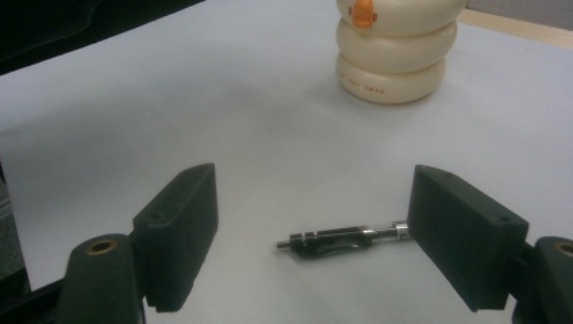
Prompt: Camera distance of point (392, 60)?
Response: 23.6 cm

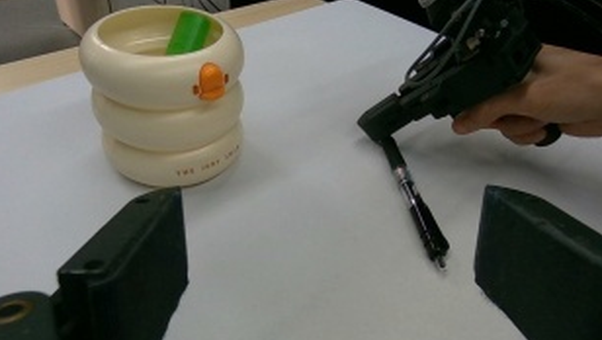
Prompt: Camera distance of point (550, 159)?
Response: 37.7 cm

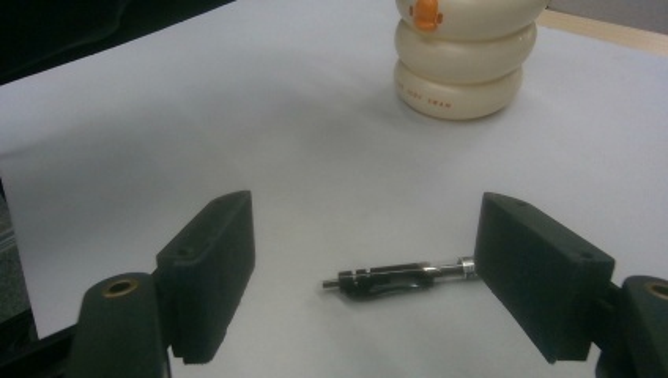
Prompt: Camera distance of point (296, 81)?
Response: 34.3 cm

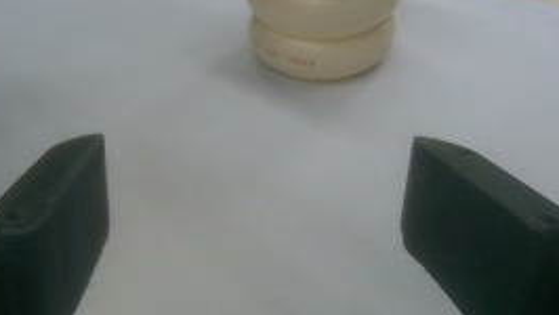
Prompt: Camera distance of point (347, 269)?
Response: 21.6 cm

